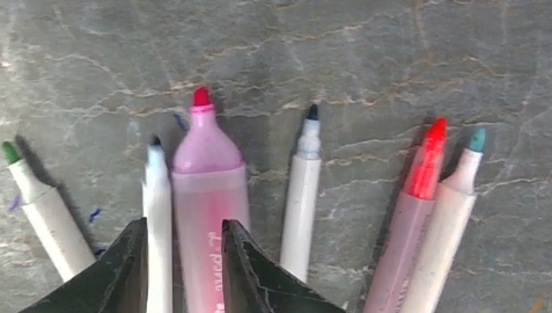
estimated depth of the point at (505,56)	17.3 centimeters
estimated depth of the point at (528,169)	18.4 centimeters
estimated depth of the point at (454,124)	17.6 centimeters
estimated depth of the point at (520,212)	18.8 centimeters
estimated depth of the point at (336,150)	17.2 centimeters
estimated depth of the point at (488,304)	19.6 centimeters
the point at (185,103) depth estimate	16.0 centimeters
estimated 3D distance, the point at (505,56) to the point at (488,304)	8.9 centimeters
